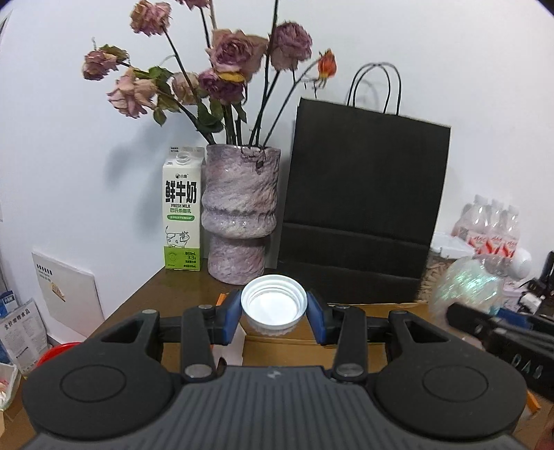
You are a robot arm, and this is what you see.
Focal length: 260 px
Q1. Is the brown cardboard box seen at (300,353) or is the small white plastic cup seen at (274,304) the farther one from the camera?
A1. The brown cardboard box.

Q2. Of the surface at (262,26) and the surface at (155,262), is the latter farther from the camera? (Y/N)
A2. Y.

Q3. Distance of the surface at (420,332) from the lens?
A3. Around 8.1 centimeters.

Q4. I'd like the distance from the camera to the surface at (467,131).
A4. Around 40.8 centimeters.

